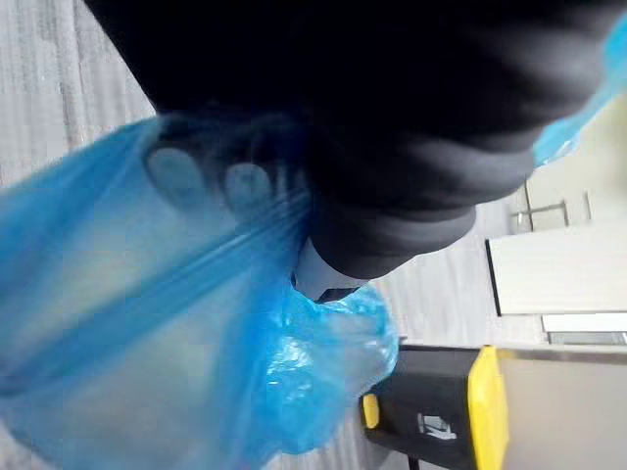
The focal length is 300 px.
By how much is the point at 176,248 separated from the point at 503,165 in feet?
0.35

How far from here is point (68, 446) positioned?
0.15 m

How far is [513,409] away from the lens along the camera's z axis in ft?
3.55

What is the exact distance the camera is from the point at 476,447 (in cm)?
86.8

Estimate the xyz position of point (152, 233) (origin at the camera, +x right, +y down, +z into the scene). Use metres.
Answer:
(-0.065, -0.004, 0.113)

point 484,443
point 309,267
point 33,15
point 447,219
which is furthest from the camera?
point 484,443

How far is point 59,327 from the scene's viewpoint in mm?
108

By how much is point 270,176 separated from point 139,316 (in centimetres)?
7.3

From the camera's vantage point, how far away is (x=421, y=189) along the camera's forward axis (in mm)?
62

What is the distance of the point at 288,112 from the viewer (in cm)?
9.1

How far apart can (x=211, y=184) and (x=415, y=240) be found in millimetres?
74

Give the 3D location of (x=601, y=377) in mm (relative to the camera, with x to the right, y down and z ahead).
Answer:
(899, 427, 931)

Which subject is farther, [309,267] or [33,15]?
[33,15]

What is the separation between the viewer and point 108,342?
0.360ft

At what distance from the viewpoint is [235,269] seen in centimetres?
11.5

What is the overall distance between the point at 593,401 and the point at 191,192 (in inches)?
53.69

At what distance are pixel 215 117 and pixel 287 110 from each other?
0.03m

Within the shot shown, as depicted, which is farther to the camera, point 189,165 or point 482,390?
point 482,390

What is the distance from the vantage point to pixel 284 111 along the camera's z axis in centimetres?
9.1

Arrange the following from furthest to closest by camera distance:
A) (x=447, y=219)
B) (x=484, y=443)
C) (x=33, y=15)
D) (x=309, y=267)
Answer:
(x=484, y=443), (x=33, y=15), (x=309, y=267), (x=447, y=219)

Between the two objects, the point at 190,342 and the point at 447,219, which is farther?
the point at 190,342

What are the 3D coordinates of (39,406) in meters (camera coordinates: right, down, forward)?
(-0.104, 0.060, 0.107)
